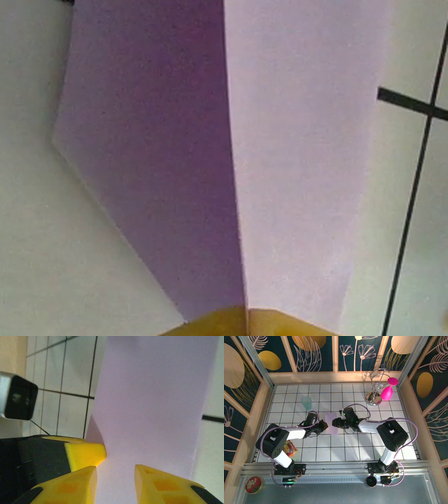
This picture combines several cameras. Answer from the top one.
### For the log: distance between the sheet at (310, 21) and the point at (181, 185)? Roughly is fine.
Looks like 5 cm.

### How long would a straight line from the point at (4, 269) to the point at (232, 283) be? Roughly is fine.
Around 6 cm.

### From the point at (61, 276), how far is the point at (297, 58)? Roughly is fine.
It's about 7 cm.

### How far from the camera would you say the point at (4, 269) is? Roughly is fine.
Maybe 9 cm.

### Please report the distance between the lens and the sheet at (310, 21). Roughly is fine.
Roughly 14 cm from the viewpoint.

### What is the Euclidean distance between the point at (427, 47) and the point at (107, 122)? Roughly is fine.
Around 13 cm.

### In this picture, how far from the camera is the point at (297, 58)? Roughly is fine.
14 cm.

